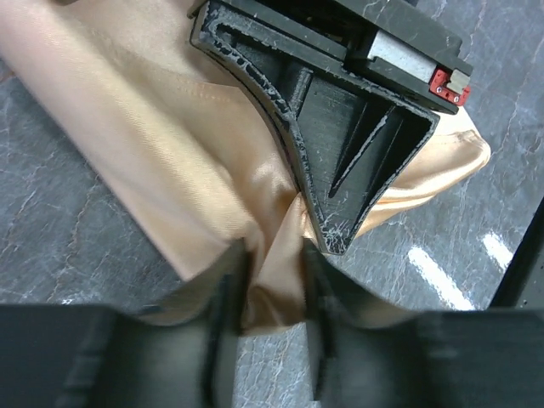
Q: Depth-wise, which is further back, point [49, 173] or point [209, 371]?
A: point [49, 173]
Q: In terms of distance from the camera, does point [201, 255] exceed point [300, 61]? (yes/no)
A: yes
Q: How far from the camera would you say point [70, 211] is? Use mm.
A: 143 millimetres
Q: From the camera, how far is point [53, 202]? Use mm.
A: 141 millimetres
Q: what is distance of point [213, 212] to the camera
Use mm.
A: 149 millimetres
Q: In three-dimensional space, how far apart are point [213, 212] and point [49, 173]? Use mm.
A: 71 millimetres
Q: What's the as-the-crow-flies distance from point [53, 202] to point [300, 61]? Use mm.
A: 117 millimetres
